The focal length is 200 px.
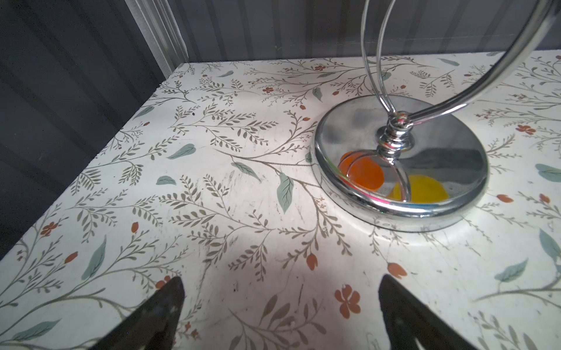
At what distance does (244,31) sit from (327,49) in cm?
15.5

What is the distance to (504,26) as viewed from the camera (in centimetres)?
30.3

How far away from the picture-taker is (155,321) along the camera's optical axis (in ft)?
0.244

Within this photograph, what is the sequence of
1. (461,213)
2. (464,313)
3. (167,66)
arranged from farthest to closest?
1. (167,66)
2. (461,213)
3. (464,313)

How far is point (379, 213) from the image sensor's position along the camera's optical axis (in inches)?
5.69

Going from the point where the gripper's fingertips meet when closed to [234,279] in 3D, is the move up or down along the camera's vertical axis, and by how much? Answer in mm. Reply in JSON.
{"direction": "down", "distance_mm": 19}

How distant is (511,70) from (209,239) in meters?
0.209

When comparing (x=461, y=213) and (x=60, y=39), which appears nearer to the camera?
(x=461, y=213)

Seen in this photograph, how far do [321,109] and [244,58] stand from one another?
242 mm

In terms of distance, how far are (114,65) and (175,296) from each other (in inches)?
14.07

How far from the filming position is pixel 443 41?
0.329 metres

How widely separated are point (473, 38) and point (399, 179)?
1.145ft

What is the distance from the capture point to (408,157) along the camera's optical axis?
165 millimetres

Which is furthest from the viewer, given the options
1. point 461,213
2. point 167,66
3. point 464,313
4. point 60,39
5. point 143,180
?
point 167,66

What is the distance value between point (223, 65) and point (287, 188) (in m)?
0.277

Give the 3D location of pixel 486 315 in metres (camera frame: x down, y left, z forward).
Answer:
(0.078, -0.122, 0.116)

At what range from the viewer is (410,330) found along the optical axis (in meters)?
0.072

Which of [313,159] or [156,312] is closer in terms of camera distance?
[156,312]

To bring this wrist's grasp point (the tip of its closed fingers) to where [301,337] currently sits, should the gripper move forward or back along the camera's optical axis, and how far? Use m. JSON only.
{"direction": "forward", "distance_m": 0.024}

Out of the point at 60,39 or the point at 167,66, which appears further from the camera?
the point at 167,66

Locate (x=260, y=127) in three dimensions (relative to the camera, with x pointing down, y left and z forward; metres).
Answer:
(-0.053, 0.024, 0.237)

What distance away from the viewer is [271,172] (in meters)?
0.195

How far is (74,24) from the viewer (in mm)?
246

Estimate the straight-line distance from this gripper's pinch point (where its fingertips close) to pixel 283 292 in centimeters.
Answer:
4.6

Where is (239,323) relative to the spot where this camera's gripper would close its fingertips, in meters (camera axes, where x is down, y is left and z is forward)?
(0.038, 0.025, 0.031)

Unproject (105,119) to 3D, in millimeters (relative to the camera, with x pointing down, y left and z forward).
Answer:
(-76, 255, 286)

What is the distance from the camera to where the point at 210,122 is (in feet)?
0.833
